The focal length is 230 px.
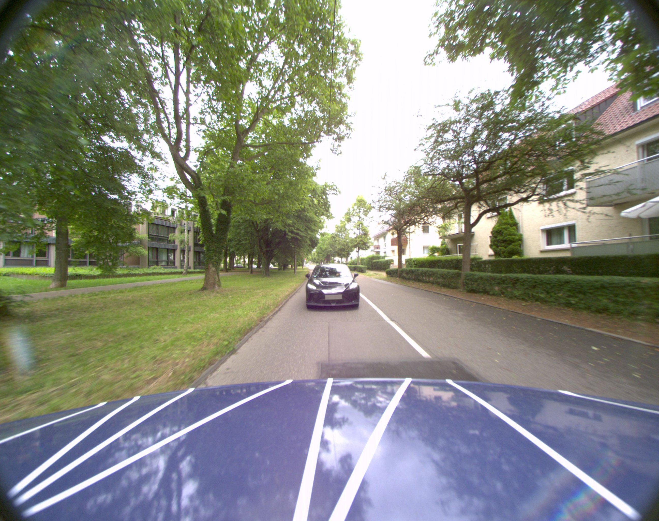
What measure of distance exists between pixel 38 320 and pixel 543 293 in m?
14.9

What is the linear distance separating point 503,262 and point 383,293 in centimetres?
721

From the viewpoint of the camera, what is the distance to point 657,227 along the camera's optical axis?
9452 mm

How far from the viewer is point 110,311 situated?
823 cm

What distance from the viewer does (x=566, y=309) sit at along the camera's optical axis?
21.0 ft

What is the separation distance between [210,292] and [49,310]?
5192 millimetres

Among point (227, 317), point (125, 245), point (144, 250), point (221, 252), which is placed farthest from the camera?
point (144, 250)

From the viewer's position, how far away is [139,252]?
2604cm

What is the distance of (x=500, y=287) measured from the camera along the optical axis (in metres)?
8.67

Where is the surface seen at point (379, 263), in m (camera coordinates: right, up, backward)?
(7.47, -0.08, -35.30)

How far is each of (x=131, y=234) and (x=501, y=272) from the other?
18.2 metres

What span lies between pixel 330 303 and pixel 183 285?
13.8 meters

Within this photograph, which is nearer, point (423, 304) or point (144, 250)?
point (423, 304)

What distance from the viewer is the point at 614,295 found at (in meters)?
5.63

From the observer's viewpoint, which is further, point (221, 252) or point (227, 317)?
point (221, 252)

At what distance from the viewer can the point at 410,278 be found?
16.6 m

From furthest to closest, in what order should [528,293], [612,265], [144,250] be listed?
[144,250], [612,265], [528,293]

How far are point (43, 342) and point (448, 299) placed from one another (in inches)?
486

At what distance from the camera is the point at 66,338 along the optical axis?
16.7ft

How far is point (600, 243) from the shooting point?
11.1 m

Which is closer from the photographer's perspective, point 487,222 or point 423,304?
point 423,304

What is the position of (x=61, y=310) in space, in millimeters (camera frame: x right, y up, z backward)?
(-9311, -1631, -7997)

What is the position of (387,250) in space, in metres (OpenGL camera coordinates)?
(10.04, 2.19, -40.82)
